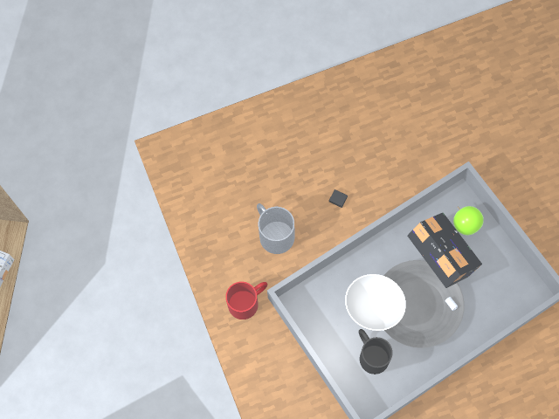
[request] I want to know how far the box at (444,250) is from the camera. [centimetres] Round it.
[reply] 235 cm
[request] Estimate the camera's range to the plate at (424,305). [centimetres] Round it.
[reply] 240 cm
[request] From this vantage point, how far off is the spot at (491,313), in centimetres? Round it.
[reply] 239 cm
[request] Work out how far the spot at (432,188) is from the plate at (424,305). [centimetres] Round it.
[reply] 29 cm
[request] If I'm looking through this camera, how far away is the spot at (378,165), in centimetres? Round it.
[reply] 253 cm
